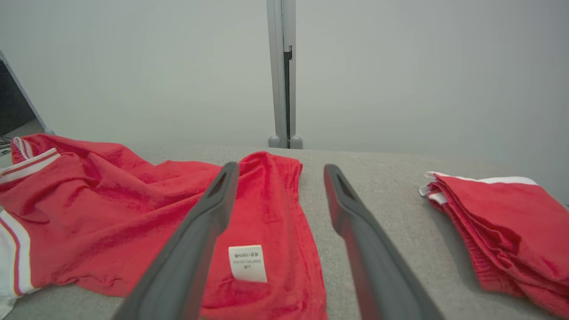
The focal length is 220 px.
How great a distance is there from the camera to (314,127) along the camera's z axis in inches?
25.79

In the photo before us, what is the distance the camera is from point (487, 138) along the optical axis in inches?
22.64

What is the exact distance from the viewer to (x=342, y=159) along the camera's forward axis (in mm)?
361

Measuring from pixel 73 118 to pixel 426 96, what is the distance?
1205 millimetres

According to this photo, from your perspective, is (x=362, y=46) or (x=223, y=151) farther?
(x=362, y=46)

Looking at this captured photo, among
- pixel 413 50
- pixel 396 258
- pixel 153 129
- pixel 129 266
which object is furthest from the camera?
pixel 153 129

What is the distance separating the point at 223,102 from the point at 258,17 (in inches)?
9.83

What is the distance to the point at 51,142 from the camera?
278 mm

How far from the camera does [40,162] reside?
244 mm

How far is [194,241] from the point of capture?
0.065m

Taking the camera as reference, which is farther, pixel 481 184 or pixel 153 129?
pixel 153 129

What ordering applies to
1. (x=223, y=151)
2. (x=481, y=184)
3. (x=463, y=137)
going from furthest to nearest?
(x=463, y=137)
(x=223, y=151)
(x=481, y=184)

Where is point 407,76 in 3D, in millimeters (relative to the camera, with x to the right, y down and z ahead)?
(312, -203, 531)

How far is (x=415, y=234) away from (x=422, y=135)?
1.592ft

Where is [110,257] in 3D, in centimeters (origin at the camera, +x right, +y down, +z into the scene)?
(-16.0, 9.3, 19.7)

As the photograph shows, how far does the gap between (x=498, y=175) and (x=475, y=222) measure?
193 mm

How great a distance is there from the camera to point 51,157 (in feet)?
0.829

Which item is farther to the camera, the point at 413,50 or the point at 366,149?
the point at 366,149

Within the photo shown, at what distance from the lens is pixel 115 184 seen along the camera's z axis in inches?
9.89

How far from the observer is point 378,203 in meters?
0.261

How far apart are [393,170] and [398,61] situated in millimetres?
338

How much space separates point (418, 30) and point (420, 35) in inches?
0.52

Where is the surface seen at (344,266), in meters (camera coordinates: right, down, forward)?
(0.056, 0.098, 0.194)
